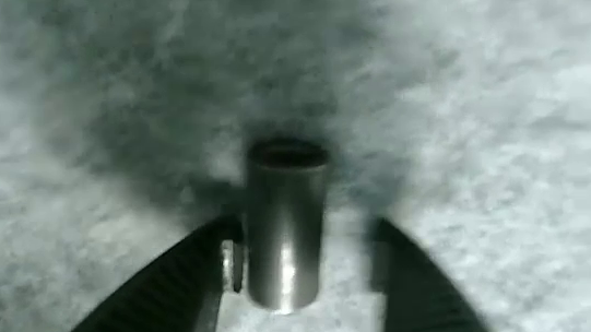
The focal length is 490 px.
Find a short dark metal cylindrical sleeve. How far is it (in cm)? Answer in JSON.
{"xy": [285, 222], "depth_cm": 10.3}
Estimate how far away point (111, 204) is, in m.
0.113
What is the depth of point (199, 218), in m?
0.115
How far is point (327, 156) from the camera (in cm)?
10.9
